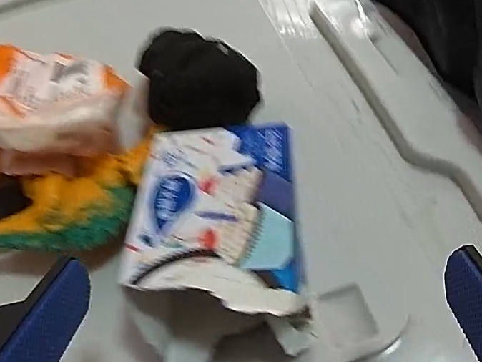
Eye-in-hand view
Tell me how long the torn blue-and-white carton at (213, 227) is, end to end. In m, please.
0.079 m.
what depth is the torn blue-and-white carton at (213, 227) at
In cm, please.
13.8 cm.
